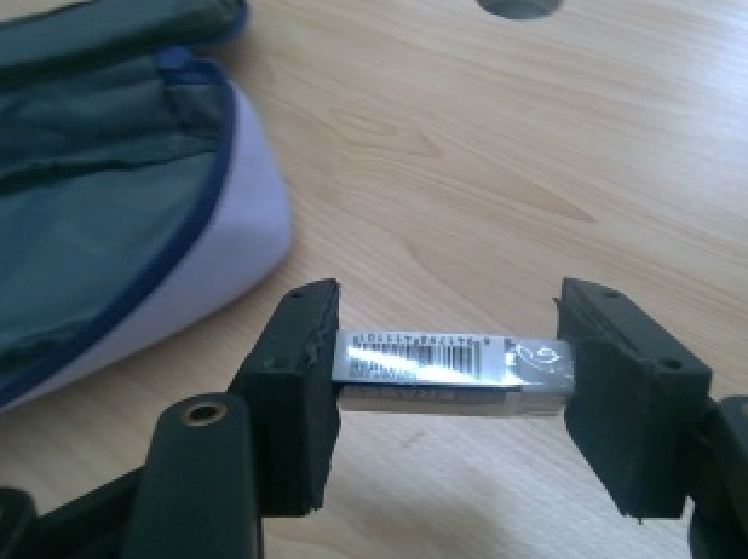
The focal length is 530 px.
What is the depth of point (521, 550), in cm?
15.2
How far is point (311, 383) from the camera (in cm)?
7.2
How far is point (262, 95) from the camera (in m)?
0.260
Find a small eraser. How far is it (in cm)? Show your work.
Location: (441, 369)
Edges: (451, 415), (454, 335)
Apparent size = √((454 - 451)² + (415 - 335)²) = 80 px
Physical size ≈ 1.3 cm
Distance = focal length · physical size / apparent size = 530 · 1.3 / 80 = 8.6 cm
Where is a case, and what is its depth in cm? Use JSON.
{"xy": [37, 206], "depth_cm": 21.8}
